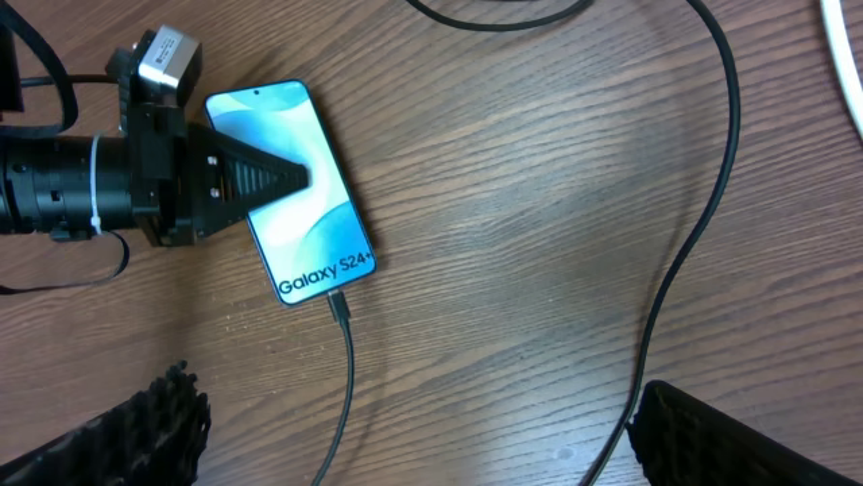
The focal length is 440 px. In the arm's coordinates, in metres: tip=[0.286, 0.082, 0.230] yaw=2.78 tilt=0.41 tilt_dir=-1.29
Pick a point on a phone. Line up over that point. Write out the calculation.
Phone: at (306, 228)
Going straight down, the gripper lands at: (511, 255)
Offset right in the image ≈ -0.146 m
Offset up in the image ≈ 0.019 m
Image right, in the arm's axes = (cos(yaw), sin(yaw)) = (cos(2.78), sin(2.78)) = (-0.935, 0.354)
Image up, in the arm's axes = (-sin(yaw), cos(yaw)) = (-0.354, -0.935)
Move = offset right * image right + offset up * image up = -0.146 * (-0.935, 0.354) + 0.019 * (-0.354, -0.935) = (0.130, -0.069) m
Goal = tip + move = (0.286, 0.082) + (0.130, -0.069) = (0.416, 0.013) m
Length of the move = sqrt(0.130^2 + (-0.069)^2) = 0.147 m
Lined up to begin with (within 0.02 m)? 0.147 >= 0.02, so no
